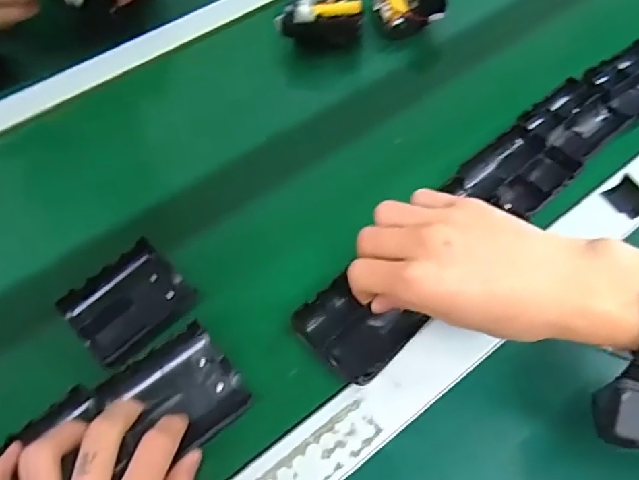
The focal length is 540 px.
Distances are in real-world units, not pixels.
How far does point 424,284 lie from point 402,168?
0.963 feet

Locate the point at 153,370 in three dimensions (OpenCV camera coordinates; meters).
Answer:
(-0.109, 0.085, 0.354)

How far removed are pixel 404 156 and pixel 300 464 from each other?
34.6 centimetres

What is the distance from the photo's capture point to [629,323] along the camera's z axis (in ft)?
0.884

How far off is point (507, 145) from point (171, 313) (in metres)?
0.303

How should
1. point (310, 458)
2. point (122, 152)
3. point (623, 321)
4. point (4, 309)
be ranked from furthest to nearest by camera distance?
point (122, 152) > point (4, 309) > point (310, 458) > point (623, 321)

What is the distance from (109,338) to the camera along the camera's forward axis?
1.213 feet

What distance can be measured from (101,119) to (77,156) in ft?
0.166

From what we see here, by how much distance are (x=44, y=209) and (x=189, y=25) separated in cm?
27.0

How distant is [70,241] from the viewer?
544mm

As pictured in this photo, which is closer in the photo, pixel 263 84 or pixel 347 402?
pixel 347 402

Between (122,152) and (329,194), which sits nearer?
(329,194)

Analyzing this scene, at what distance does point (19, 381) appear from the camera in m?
0.478

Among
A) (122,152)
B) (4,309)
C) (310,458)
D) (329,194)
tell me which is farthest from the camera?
(122,152)

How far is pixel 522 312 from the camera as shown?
0.289 metres

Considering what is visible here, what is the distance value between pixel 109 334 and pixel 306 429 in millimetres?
149

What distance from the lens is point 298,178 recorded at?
0.537 m

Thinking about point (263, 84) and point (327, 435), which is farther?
point (263, 84)

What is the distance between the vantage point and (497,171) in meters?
0.451

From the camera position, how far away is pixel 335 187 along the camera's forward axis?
1.809ft

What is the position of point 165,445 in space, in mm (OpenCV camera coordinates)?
(-83, 111, 292)

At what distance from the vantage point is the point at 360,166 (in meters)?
0.561

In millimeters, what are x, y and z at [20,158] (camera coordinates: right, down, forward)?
(-284, -77, 513)
